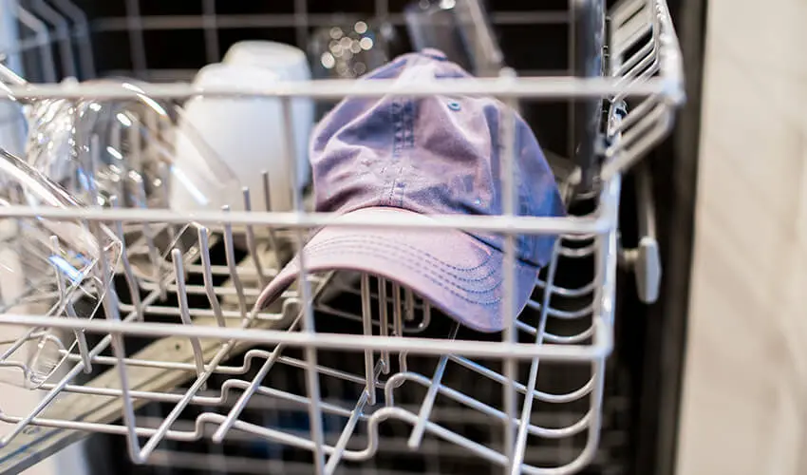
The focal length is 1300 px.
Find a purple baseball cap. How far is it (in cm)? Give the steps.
Pixel: (422, 186)
Edges: (330, 112), (533, 286)
Span in the image = sqrt((533 - 330)^2 + (286 - 112)^2) = 267 px
Real span ≈ 17.8 cm
Distance from the camera = focal length * real span / span in the image = 1300 * 17.8 / 267 = 86.7 cm
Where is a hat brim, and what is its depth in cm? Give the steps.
Pixel: (417, 266)
Edges: (305, 247), (533, 287)
Span in the image = sqrt((533 - 305)^2 + (287 - 247)^2) = 231 px
Real span ≈ 13.9 cm
Distance from the camera = focal length * real span / span in the image = 1300 * 13.9 / 231 = 78.2 cm
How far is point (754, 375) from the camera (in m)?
1.218
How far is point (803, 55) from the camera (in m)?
1.087
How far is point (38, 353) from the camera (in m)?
0.874
